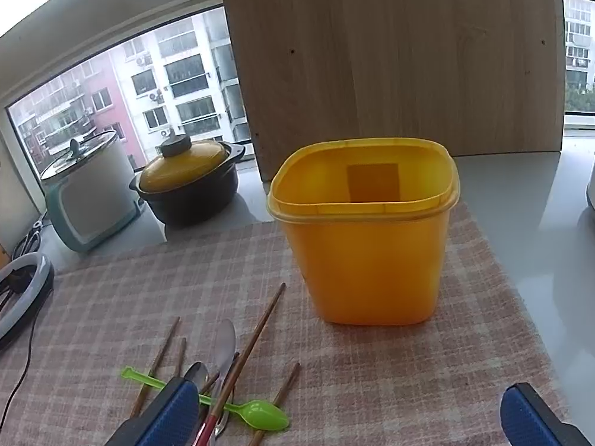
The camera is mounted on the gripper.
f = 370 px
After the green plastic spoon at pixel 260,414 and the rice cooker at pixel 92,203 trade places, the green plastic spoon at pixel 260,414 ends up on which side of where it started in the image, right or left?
left
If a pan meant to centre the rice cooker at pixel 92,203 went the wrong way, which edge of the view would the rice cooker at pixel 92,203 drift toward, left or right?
left
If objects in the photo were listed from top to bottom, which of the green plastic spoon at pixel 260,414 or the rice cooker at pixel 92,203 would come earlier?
the rice cooker
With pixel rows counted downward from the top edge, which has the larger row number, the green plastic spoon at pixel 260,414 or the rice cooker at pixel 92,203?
the green plastic spoon
